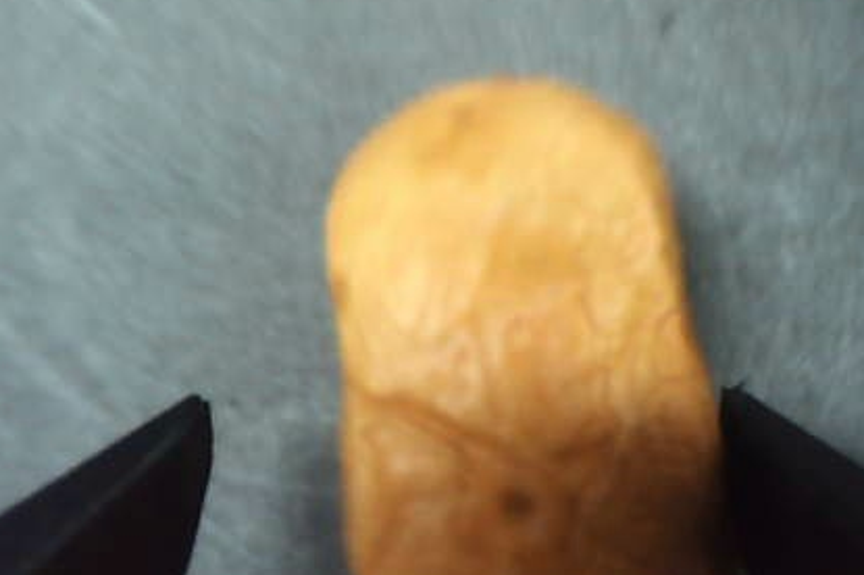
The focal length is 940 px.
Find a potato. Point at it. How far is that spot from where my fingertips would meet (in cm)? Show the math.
Where the fingertips would meet: at (471, 424), depth ≈ 12.3 cm
Potato: at (521, 413), depth ≈ 10.0 cm
Forward = object depth - fingertip depth = 10.0 - 12.3 = -2.3 cm
Right of the fingertips ≈ 0.5 cm
Down from the fingertips ≈ -0.7 cm
Total distance = √(forward² + right² + down²) = √((-2.3)² + 0.5² + (-0.7)²) = 2.5 cm
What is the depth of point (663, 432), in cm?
10.1
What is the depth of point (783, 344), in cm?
16.0
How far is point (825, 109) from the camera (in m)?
0.169
